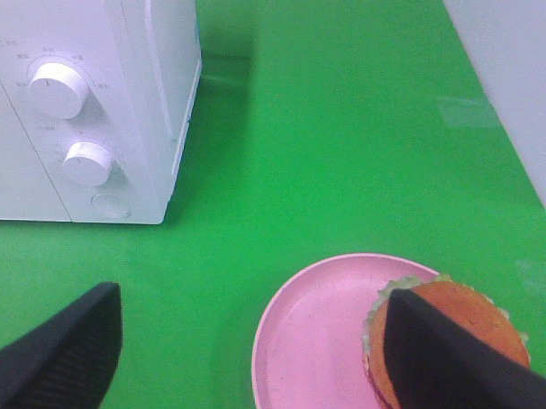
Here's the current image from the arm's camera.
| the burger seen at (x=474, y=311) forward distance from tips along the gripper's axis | 14.2 centimetres. |
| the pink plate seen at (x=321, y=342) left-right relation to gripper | Right. |
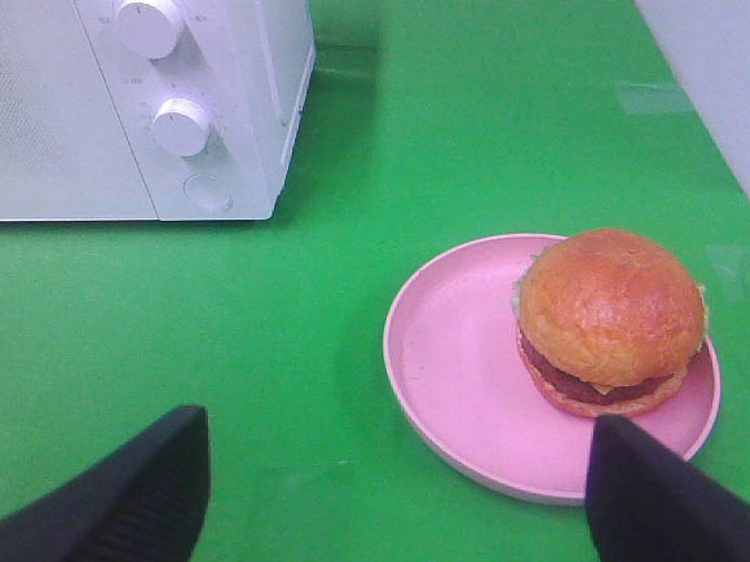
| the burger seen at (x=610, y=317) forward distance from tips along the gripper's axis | 20.3 centimetres. |
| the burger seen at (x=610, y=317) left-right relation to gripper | Right. |
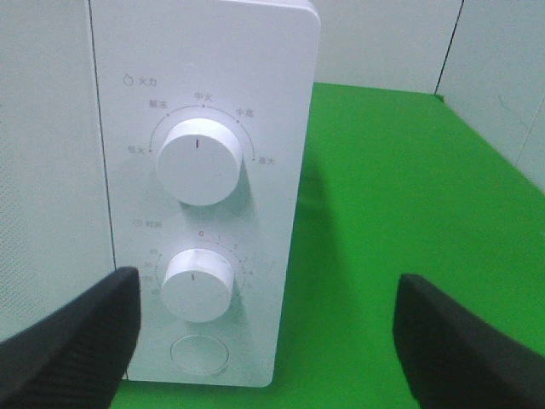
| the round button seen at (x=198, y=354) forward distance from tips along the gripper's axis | 10.3 centimetres. |
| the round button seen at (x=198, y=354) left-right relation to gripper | Left. |
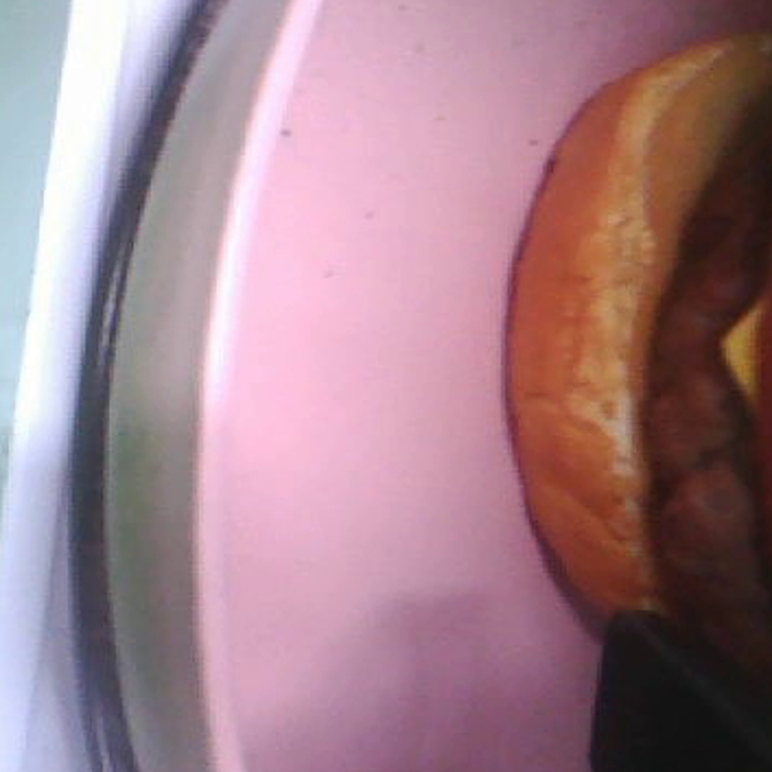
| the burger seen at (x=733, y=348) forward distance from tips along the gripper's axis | 3.8 centimetres. |
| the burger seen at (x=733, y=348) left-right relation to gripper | Right. |
